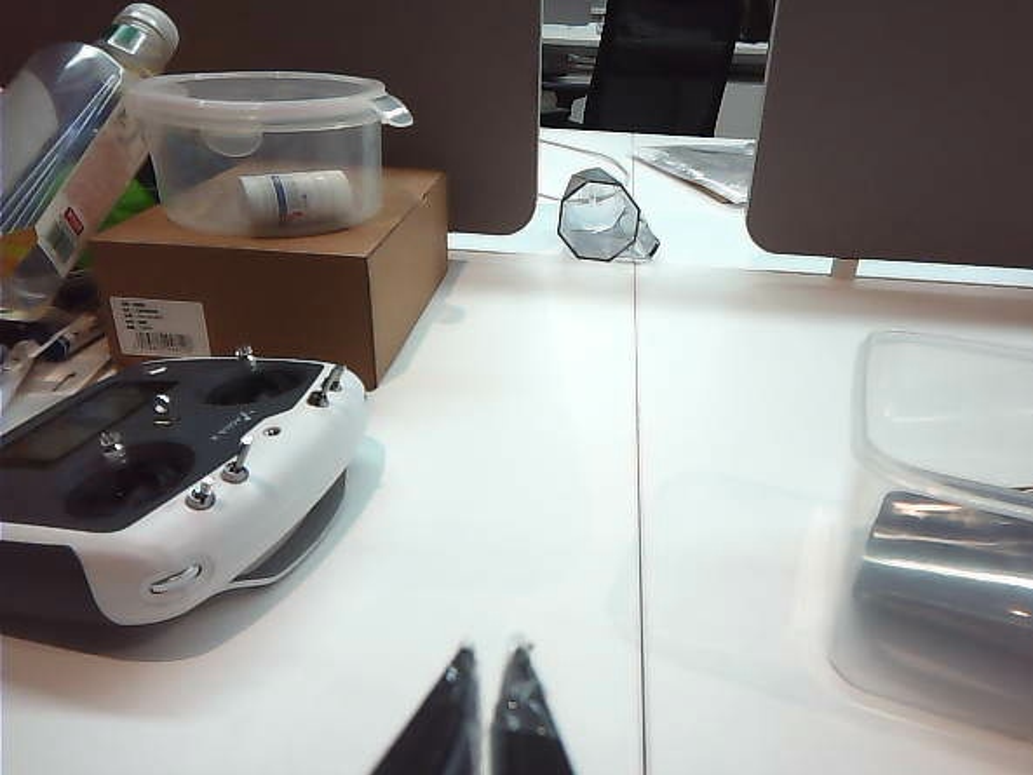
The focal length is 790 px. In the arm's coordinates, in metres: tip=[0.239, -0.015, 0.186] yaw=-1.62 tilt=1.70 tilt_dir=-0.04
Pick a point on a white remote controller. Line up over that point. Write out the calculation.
White remote controller: at (166, 491)
Spot straight below the gripper: below the picture
Error right in the picture ~ -0.141 m
Error up in the picture ~ 0.187 m
Picture right, in the arm's axes = (cos(yaw), sin(yaw)) = (cos(-1.62), sin(-1.62)) = (-0.049, -0.999)
Picture up, in the arm's axes = (-sin(yaw), cos(yaw)) = (0.999, -0.049)
Move = error right * picture right + error up * picture up = -0.141 * (-0.049, -0.999) + 0.187 * (0.999, -0.049) = (0.194, 0.132) m
New position = tip + move = (0.239, -0.015) + (0.194, 0.132) = (0.433, 0.117) m
Distance to move = sqrt(0.194**2 + 0.132**2) = 0.235 m
Lined up to begin with (within 0.02 m)? 0.235 >= 0.02, so no
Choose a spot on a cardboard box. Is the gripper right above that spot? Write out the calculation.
Cardboard box: at (281, 276)
Spot straight below the gripper: below the picture
Error right in the picture ~ -0.164 m
Error up in the picture ~ 0.380 m
Picture right, in the arm's axes = (cos(yaw), sin(yaw)) = (cos(-1.62), sin(-1.62)) = (-0.049, -0.999)
Picture up, in the arm's axes = (-sin(yaw), cos(yaw)) = (0.999, -0.049)
Move = error right * picture right + error up * picture up = -0.164 * (-0.049, -0.999) + 0.380 * (0.999, -0.049) = (0.388, 0.145) m
New position = tip + move = (0.239, -0.015) + (0.388, 0.145) = (0.627, 0.130) m
Distance to move = sqrt(0.388**2 + 0.145**2) = 0.414 m
Lined up (within 0.02 m)? 0.414 >= 0.02, so no
